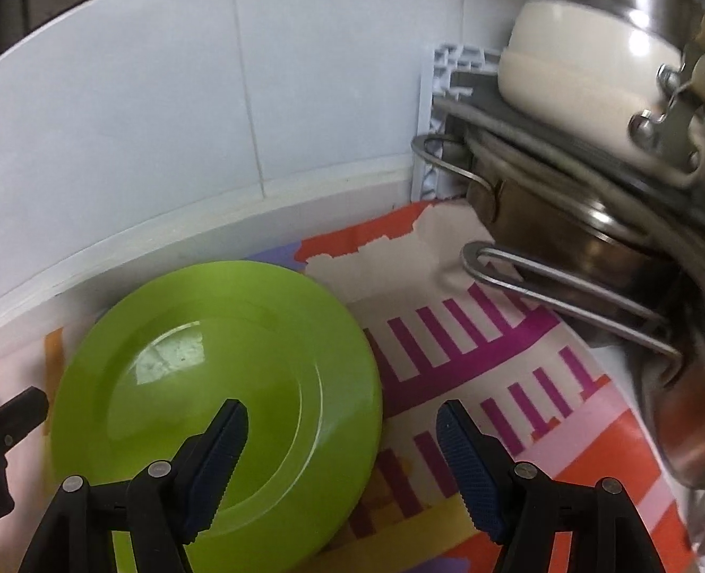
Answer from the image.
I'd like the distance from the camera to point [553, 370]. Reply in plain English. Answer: The distance between the lens and point [553, 370] is 182 millimetres.
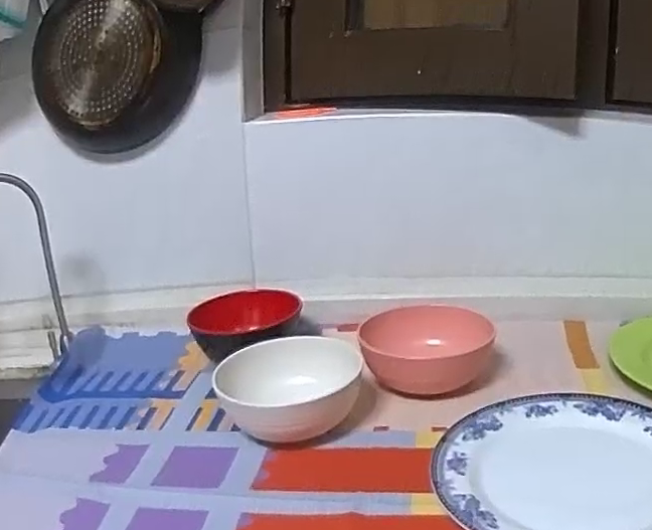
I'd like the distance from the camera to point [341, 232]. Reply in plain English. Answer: The distance between the lens and point [341, 232] is 688 millimetres.
